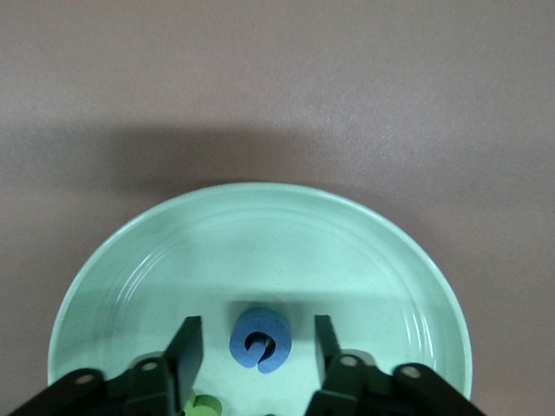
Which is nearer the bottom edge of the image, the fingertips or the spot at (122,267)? The fingertips
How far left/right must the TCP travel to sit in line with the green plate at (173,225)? Left by 3.9 centimeters
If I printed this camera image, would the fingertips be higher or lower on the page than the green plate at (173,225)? Lower
